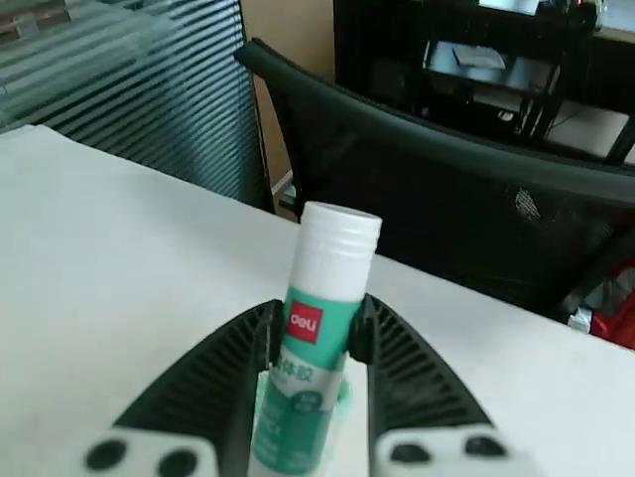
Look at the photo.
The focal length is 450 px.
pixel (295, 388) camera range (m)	0.134
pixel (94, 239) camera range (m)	0.518
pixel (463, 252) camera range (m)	0.598
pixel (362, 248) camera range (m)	0.134
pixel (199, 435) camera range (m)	0.082
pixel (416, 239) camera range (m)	0.615
